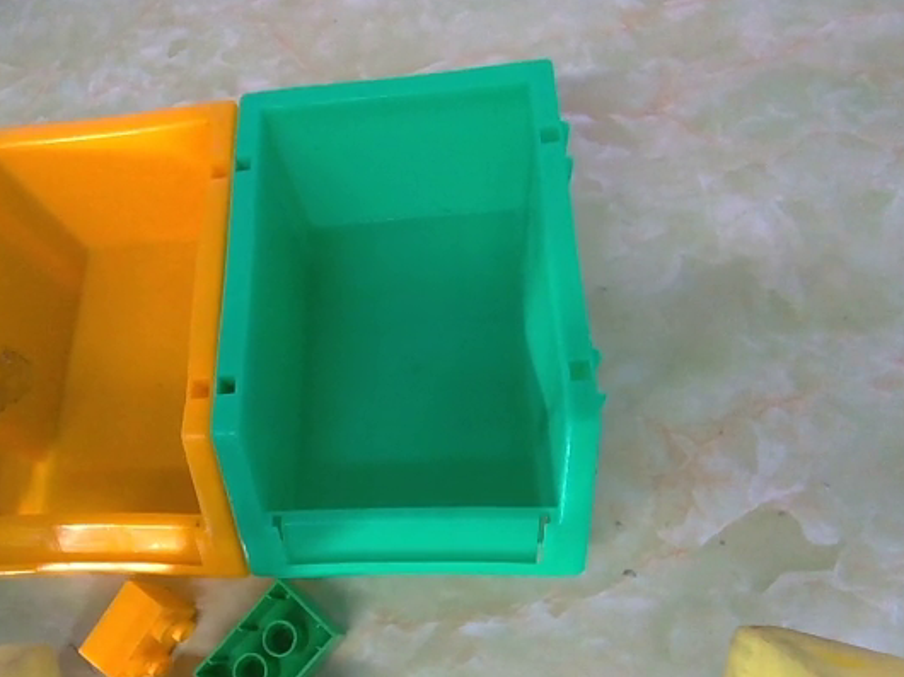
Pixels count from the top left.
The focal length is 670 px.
Could the fingertips reach the orange bin at pixel (63, 343) only by traveling more than 30 in in a straight line?
Nope
Express, in the camera's frame, the shift needed to bring the green brick at pixel (280, 642) to the location of the orange bin at pixel (63, 343): left/right, up/down, forward/back. Round it.
Left 5 in, then up 5 in, then forward 3 in
